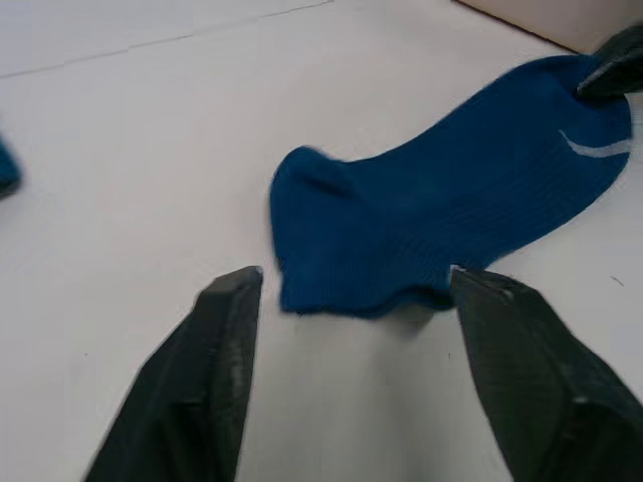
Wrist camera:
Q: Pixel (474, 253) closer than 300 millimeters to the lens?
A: Yes
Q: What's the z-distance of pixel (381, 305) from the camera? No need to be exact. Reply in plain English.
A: That's 142 millimeters.
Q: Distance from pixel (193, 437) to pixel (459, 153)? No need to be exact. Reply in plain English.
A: I get 166 millimeters.
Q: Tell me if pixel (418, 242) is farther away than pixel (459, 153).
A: No
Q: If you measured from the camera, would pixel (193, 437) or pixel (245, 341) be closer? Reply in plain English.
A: It looks like pixel (193, 437) is nearer.
